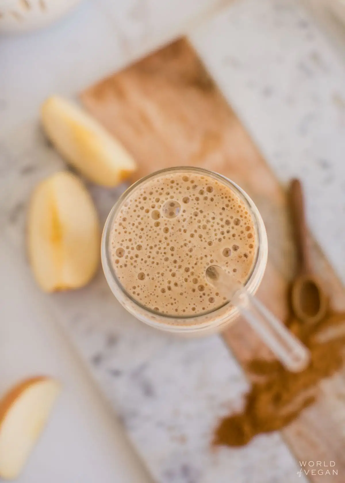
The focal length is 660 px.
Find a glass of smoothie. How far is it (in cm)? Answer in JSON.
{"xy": [182, 248], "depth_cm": 34.5}
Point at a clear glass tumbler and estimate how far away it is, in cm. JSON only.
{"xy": [198, 320], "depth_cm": 32.4}
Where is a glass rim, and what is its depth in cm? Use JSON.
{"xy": [122, 199], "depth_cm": 35.1}
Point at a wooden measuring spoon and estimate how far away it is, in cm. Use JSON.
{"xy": [305, 279], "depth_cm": 40.1}
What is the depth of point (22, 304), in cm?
42.4
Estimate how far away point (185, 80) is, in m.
0.427
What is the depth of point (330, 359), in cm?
40.0
